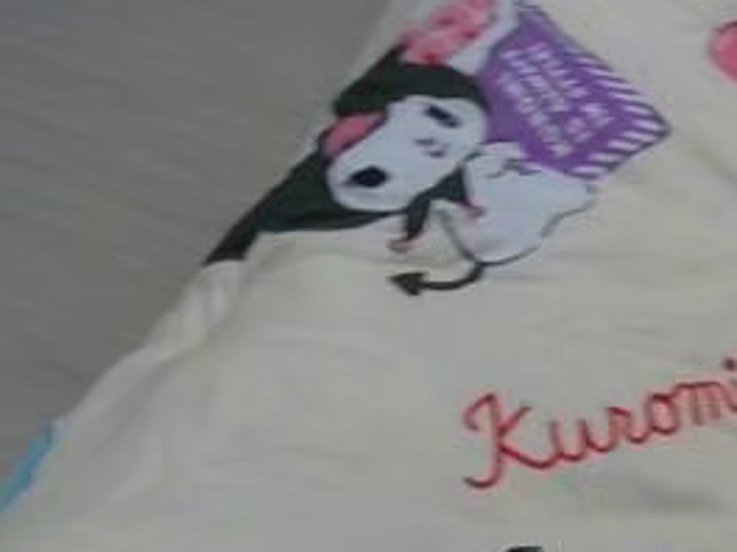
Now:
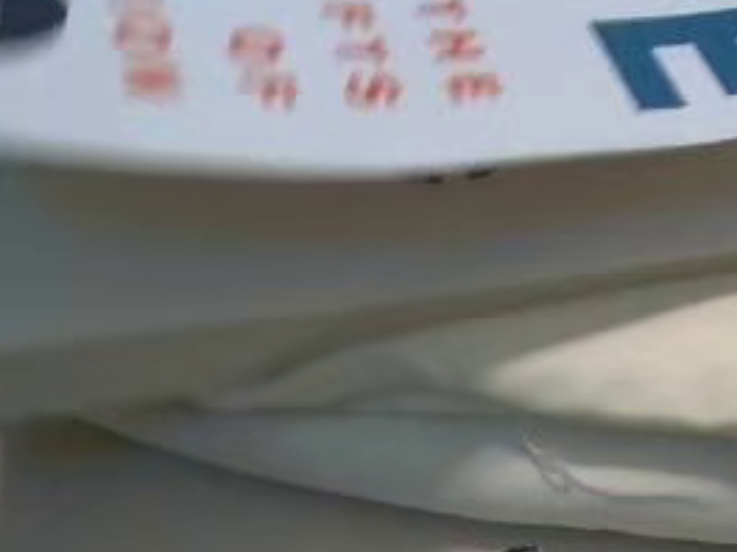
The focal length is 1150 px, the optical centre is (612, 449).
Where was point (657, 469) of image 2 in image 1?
out of view
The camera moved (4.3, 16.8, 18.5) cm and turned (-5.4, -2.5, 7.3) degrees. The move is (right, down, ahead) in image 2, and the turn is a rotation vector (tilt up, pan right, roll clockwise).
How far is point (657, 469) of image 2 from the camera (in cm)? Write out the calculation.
In image 1: out of view, so can't triangulate
Depth ~ 18.3 cm
